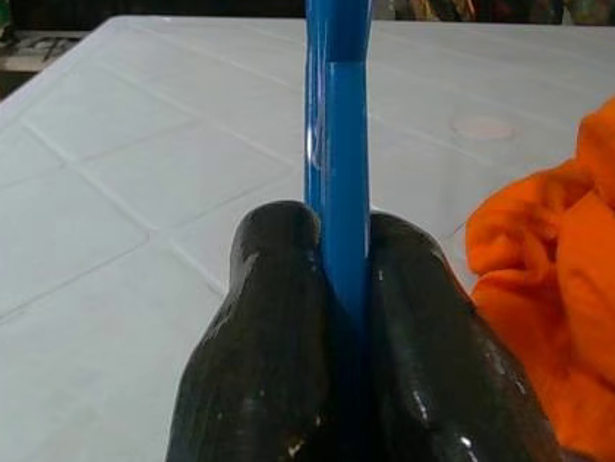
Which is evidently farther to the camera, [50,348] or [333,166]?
[50,348]

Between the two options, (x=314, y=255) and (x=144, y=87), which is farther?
(x=144, y=87)

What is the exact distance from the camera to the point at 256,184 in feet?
1.185

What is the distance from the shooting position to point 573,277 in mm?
224

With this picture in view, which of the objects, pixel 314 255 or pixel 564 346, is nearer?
pixel 314 255

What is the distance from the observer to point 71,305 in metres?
0.256

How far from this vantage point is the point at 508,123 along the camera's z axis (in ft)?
1.536

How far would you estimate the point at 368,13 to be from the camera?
3.25 inches

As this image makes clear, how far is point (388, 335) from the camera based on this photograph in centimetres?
6.7

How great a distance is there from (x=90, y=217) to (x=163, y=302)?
8.7 cm

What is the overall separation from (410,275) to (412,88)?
1.577 feet

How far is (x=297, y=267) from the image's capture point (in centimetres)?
7.4

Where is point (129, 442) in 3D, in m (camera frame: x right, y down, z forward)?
(-0.059, 0.069, 0.200)

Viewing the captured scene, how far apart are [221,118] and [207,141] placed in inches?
1.83

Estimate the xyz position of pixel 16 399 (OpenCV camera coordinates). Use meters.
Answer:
(-0.102, 0.059, 0.211)

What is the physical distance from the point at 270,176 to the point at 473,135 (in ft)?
0.555

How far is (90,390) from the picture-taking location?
0.710 feet
